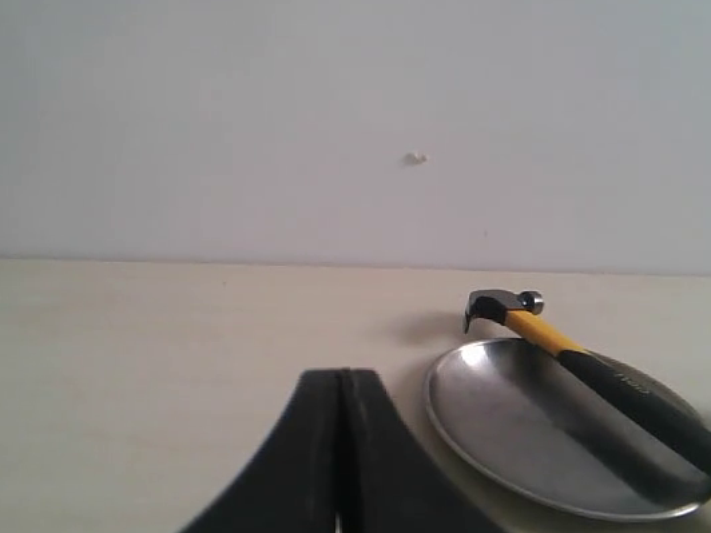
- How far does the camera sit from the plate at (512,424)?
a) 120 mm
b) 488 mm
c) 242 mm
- b)
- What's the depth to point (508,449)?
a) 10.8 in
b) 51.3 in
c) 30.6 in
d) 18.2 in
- d)
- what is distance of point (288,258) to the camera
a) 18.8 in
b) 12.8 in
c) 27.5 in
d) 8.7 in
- c)
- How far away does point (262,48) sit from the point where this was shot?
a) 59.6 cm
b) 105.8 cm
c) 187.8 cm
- a)
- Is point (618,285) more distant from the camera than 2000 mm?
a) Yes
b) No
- b)
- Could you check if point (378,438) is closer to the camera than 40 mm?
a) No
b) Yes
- a)
